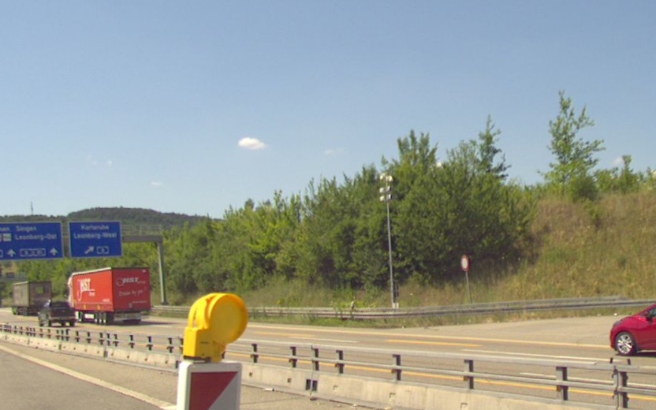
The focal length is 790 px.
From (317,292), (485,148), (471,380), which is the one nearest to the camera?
(471,380)

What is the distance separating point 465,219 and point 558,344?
64.2ft

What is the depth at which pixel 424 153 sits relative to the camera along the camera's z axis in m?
54.0

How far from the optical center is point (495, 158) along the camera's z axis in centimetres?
6139

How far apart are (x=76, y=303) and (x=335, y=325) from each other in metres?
28.9

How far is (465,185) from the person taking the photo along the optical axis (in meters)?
45.8

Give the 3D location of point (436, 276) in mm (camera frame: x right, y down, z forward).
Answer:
(6405, 4093, 45898)

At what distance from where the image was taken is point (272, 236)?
2712 inches

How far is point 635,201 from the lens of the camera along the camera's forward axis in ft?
154

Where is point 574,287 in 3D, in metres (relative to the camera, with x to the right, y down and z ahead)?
(13.24, 4.26, 41.55)

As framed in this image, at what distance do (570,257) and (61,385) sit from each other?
3281cm

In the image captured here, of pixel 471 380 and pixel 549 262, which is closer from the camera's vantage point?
pixel 471 380

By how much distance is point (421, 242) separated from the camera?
44884 millimetres

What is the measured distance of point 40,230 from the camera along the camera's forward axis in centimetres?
7645

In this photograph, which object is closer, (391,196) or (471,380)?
(471,380)

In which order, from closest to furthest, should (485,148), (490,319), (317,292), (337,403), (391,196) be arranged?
(337,403)
(490,319)
(391,196)
(317,292)
(485,148)

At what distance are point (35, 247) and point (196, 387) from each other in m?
65.3

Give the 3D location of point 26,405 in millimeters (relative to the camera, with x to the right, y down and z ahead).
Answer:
(-5126, 3317, 13292)

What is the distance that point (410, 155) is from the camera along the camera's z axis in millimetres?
53607

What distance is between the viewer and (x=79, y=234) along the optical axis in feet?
256

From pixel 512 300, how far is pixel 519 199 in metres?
15.1

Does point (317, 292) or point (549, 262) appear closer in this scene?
point (549, 262)

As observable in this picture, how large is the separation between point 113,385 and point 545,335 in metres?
20.2
